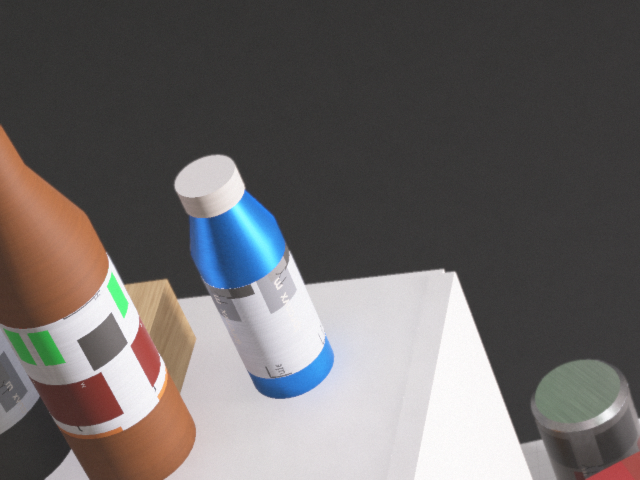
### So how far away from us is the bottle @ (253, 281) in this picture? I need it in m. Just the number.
0.90

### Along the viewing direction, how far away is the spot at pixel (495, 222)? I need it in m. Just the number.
2.75

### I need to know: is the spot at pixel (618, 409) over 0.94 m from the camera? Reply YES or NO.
YES

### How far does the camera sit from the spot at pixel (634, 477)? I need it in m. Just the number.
1.10

